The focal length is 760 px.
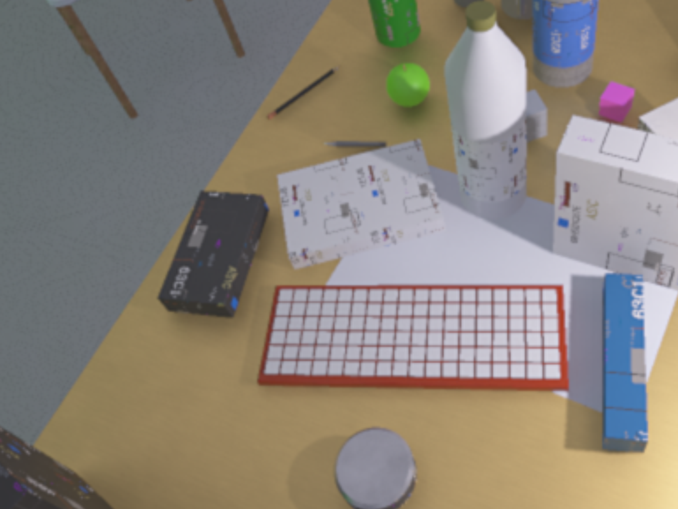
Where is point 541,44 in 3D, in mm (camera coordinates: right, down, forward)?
(282, -292, 1029)

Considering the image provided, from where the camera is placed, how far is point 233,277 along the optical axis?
972 mm

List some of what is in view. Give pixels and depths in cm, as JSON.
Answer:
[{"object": "can", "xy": [375, 471], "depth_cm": 80.7}, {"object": "keyboard", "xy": [418, 337], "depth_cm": 89.6}, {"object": "box", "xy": [9, 501], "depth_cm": 59.6}]

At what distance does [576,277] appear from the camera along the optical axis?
911mm

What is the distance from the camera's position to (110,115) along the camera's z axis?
2.381 meters

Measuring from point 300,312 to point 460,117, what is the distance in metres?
0.309

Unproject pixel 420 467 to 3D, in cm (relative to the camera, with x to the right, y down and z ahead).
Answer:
(8.8, 22.9, 83.4)

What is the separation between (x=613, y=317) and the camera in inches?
32.76

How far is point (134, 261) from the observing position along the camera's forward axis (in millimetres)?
2057

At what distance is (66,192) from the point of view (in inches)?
88.22

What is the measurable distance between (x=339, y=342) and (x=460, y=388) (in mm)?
153

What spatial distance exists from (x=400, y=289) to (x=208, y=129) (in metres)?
1.465

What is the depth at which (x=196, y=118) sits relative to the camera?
229.8cm

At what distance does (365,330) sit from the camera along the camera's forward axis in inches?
36.19
